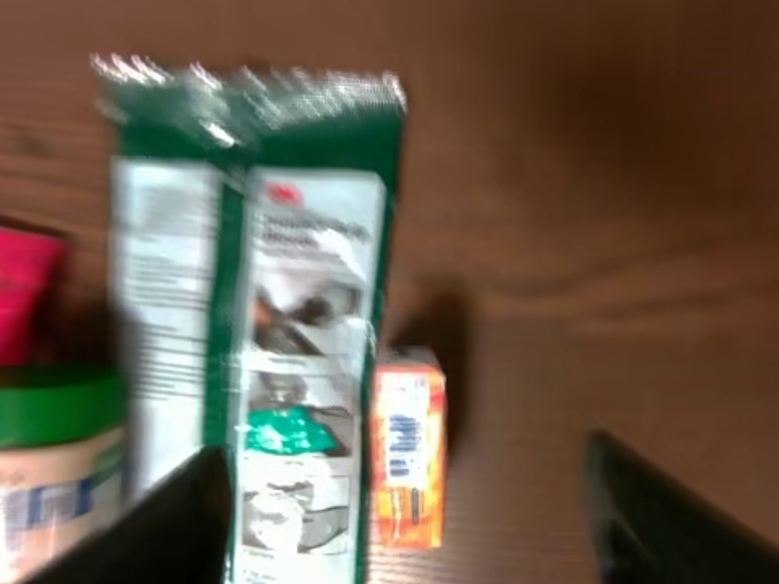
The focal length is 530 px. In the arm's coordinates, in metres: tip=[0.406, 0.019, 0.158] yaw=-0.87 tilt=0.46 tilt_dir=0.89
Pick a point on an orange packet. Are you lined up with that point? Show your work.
Orange packet: at (408, 420)
Where the gripper would land: (421, 384)
Error right in the image ≈ -0.005 m
Error up in the image ≈ -0.015 m
Image right, in the arm's axes = (cos(yaw), sin(yaw)) = (cos(-0.87), sin(-0.87)) = (0.645, -0.764)
Image up, in the arm's axes = (-sin(yaw), cos(yaw)) = (0.764, 0.645)
Move = error right · image right + error up · image up = -0.005 · (0.645, -0.764) + (-0.015) · (0.764, 0.645) = (-0.015, -0.006) m
New position = tip + move = (0.406, 0.019) + (-0.015, -0.006) = (0.391, 0.013) m
Length of the move = √((-0.015)² + (-0.006)²) = 0.016 m
Lined up (within 0.02 m)? 0.016 < 0.02, so yes
